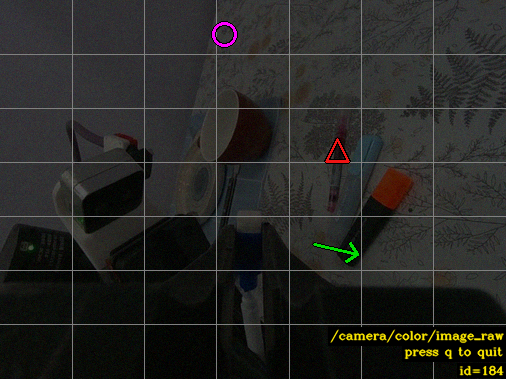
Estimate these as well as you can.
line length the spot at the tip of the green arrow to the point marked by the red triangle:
12.2 centimeters.
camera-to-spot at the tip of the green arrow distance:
31.0 centimeters.
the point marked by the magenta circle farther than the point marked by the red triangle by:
36.4 centimeters.
